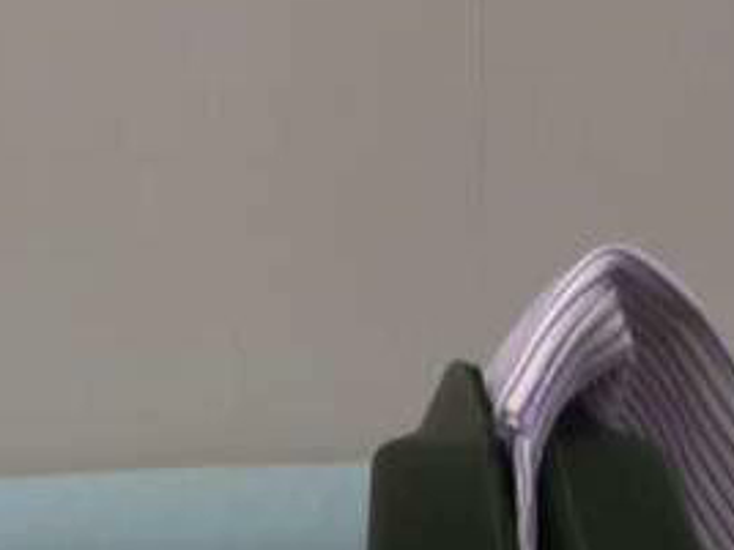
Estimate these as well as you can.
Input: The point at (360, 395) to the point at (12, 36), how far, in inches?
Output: Looks like 11.7 inches.
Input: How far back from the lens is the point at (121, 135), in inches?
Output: 24.7 inches.
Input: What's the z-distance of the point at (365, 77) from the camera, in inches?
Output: It's roughly 25.3 inches from the lens.
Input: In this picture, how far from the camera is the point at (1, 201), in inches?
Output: I'd estimate 24.5 inches.
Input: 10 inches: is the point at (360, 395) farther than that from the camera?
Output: yes
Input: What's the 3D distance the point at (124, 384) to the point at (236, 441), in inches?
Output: I get 3.3 inches.
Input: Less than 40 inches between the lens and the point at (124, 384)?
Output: yes
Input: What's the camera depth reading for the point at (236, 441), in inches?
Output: I'd estimate 25.8 inches.
